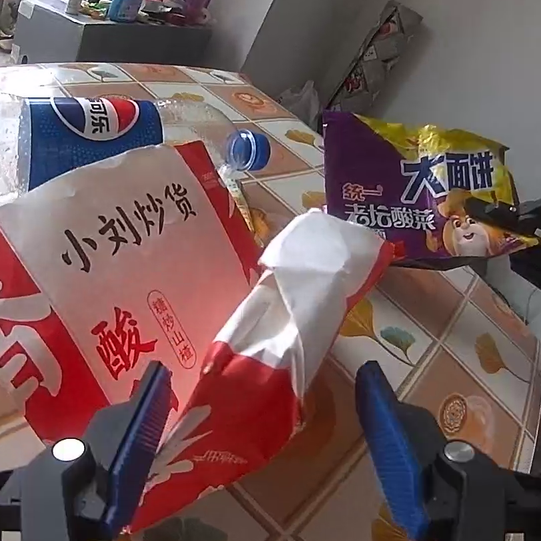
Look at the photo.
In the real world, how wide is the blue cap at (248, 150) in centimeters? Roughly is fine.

~3 cm.

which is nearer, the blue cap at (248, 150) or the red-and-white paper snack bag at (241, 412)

The red-and-white paper snack bag.

